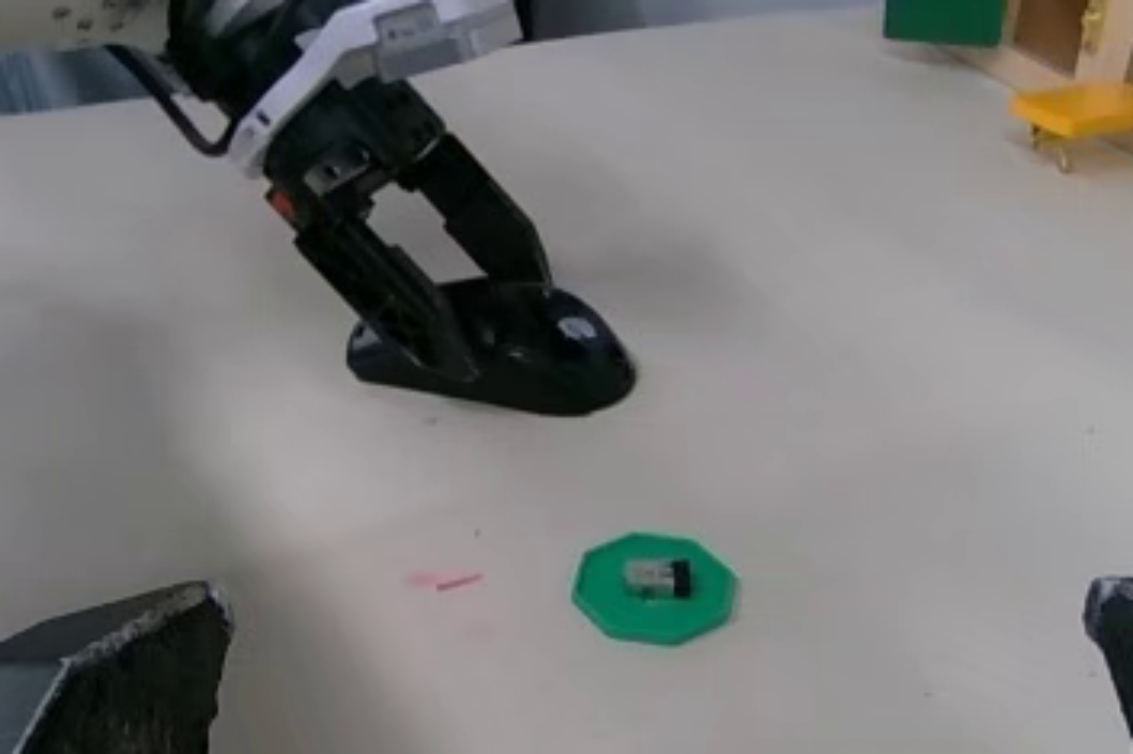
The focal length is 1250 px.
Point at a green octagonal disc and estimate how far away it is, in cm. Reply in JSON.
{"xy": [637, 617], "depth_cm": 35.9}
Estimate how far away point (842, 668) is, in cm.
34.4
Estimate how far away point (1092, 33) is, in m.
0.651
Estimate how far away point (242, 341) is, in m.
0.495
